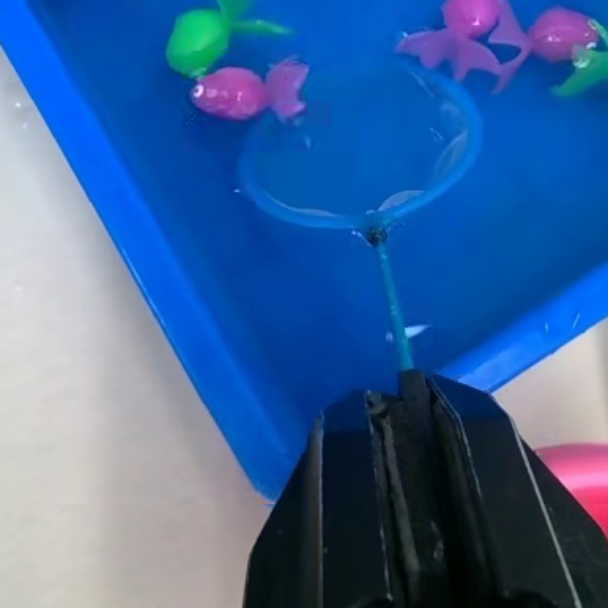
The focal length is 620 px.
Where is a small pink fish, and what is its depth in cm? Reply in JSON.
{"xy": [229, 93], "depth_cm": 19.2}
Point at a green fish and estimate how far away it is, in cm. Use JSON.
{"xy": [202, 35], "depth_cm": 19.2}
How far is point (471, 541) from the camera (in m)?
0.060
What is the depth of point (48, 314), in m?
0.214
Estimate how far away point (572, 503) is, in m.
0.065
